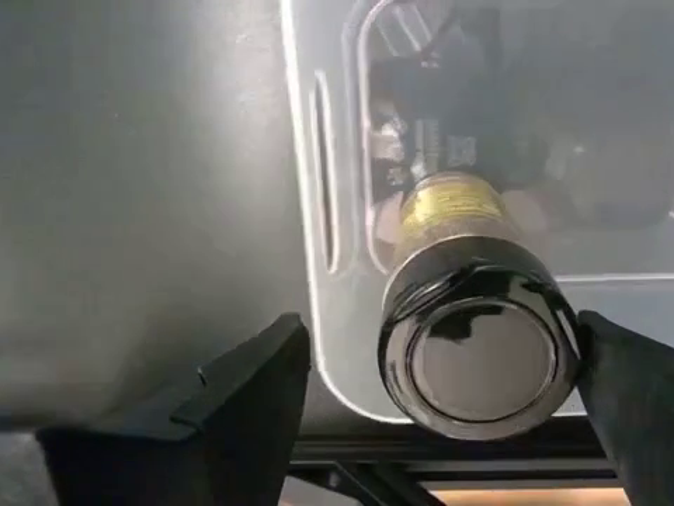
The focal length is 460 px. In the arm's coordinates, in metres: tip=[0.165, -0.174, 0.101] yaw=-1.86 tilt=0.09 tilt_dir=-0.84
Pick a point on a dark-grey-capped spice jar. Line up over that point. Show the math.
Dark-grey-capped spice jar: at (475, 338)
Spot straight below the gripper: (439, 336)
Gap right in the picture ≈ 0.005 m
Gap up in the picture ≈ 0.007 m
Picture right, in the arm's axes = (cos(yaw), sin(yaw)) = (cos(-1.86), sin(-1.86)) = (-0.285, -0.958)
Picture up, in the arm's axes = (-sin(yaw), cos(yaw)) = (0.958, -0.285)
Move = gap right × picture right + gap up × picture up = 0.005 × (-0.285, -0.958) + 0.007 × (0.958, -0.285) = (0.005, -0.007) m
New position = tip + move = (0.165, -0.174) + (0.005, -0.007) = (0.170, -0.181) m
Length of the move = √(0.005² + (-0.007)²) = 0.009 m
Already lined up (within 0.02 m)? 0.009 < 0.02, so yes
